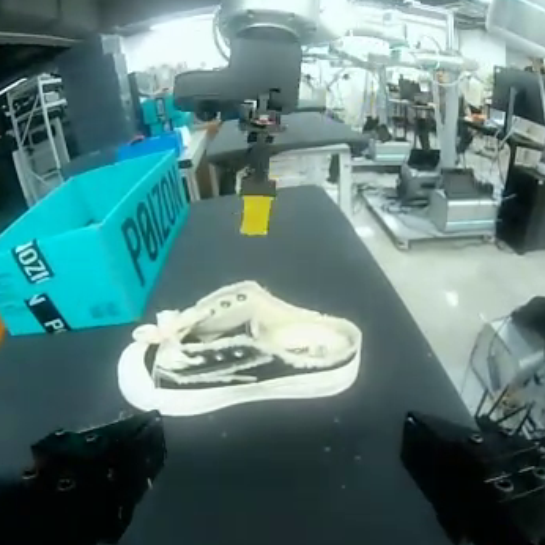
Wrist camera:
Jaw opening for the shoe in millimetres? 111
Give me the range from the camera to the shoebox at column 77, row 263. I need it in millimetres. 377
